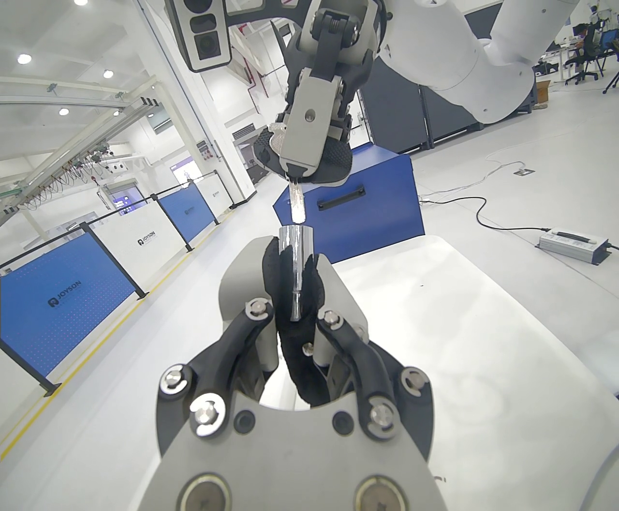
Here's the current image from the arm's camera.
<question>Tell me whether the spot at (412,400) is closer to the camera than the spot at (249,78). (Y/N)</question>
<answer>Y.</answer>
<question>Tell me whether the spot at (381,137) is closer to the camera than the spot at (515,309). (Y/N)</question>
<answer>N.</answer>
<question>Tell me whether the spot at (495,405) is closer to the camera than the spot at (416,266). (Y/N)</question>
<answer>Y.</answer>
